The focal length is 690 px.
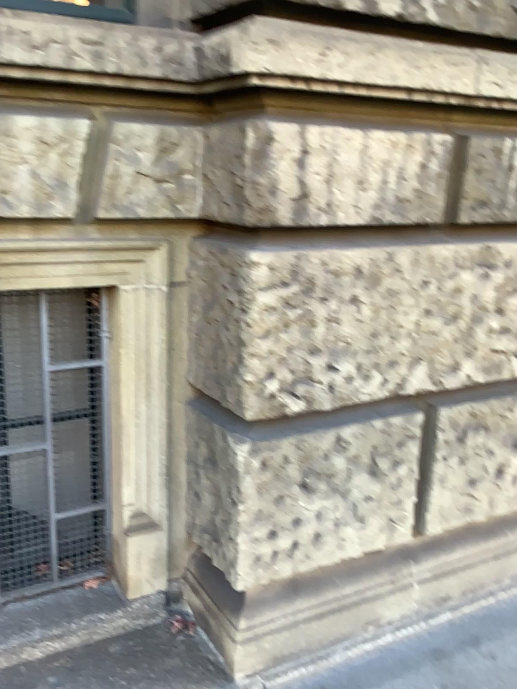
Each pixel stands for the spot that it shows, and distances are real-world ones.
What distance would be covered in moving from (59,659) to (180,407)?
82 centimetres

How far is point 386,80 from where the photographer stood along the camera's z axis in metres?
1.73

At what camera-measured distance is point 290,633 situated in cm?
208

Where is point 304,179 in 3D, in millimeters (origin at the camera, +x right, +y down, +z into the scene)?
(114, -412, 1721)

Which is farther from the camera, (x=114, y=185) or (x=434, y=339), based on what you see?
(x=434, y=339)

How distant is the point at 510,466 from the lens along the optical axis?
2401mm

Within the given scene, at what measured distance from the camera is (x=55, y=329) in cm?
203

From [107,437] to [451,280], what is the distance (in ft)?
3.75

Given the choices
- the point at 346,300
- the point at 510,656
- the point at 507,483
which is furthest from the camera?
the point at 507,483

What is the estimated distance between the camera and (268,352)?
5.86 ft

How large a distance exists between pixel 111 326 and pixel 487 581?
1.61 metres

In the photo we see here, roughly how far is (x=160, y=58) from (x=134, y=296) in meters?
0.64

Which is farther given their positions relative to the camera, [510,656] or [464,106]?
[510,656]

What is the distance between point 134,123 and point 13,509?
1198mm

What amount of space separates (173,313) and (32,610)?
3.32ft

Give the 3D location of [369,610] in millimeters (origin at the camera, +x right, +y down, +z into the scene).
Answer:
(357, 856, 2213)

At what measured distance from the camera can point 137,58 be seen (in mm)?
1703

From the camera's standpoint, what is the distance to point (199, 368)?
6.77ft

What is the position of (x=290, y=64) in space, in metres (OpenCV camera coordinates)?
(0.08, -0.66, 1.63)

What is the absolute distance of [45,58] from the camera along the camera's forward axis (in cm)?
161

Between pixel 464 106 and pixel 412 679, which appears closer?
pixel 464 106

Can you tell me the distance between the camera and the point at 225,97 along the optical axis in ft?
6.19

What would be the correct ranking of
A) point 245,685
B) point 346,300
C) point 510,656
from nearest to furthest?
point 346,300, point 245,685, point 510,656
